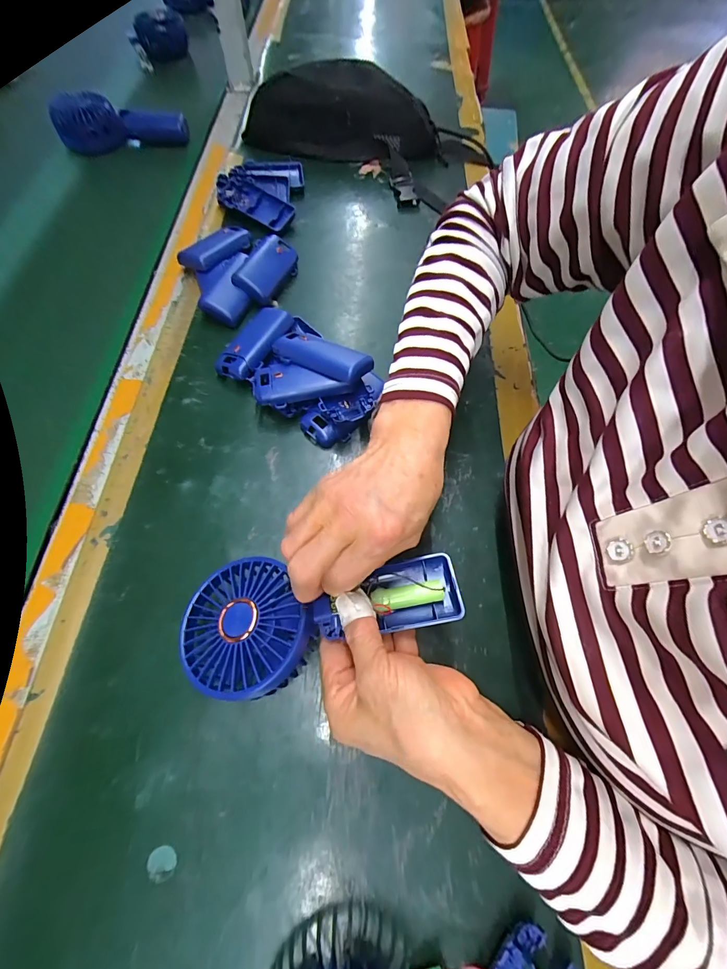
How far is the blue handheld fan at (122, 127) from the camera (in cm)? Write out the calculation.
Endpoints: (53, 126), (183, 115)
True span ≈ 20.0 cm
Apparent span = sqrt((183 - 53)^2 + (126 - 115)^2) = 130 px
Focal length ≈ 380 px
Distance = focal length * true span / apparent span = 380 * 20.0 / 130 = 58.5 cm
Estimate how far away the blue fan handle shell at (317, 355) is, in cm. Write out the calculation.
Endpoints: (277, 340), (367, 373)
True span ≈ 8.9 cm
Apparent span = sqrt((367 - 277)^2 + (373 - 340)^2) = 96 px
Distance = focal length * true span / apparent span = 380 * 8.9 / 96 = 35.2 cm
